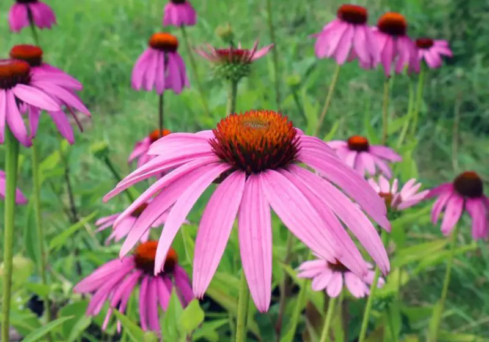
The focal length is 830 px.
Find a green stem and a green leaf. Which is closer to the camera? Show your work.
Green stem: pixel (195, 72), depth ≈ 63.2 cm
Green leaf: pixel (69, 232), depth ≈ 42.7 cm
Comparison: 42.7 < 63.2
Answer: green leaf
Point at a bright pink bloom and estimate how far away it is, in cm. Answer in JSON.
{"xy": [250, 198], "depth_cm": 27.9}
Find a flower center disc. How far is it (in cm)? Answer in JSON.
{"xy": [256, 141], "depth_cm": 29.3}
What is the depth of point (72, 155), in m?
0.571
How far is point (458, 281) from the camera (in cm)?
58.6
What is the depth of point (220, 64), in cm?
45.7
